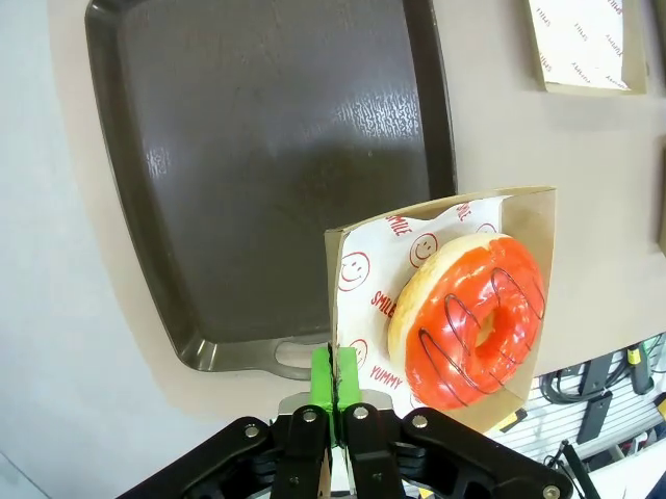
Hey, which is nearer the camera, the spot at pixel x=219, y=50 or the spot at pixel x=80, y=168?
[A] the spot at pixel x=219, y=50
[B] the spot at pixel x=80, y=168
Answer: A
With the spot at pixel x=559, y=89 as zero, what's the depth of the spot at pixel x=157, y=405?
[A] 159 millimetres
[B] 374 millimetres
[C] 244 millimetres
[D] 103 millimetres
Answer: A
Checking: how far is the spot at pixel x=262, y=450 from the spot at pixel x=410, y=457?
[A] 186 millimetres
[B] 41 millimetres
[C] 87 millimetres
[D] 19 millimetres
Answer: B
